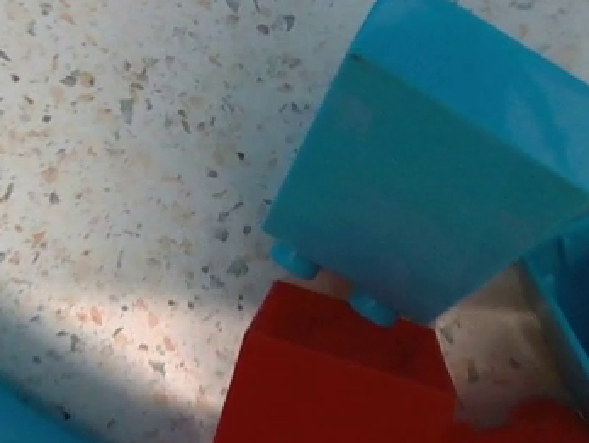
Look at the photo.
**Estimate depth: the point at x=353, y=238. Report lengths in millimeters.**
97 millimeters

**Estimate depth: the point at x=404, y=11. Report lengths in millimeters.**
71 millimeters

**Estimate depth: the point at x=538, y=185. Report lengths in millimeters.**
74 millimeters

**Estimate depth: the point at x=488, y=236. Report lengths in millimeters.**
83 millimeters

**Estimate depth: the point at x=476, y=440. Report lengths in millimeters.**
117 millimeters

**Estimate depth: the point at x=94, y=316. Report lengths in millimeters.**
130 millimeters

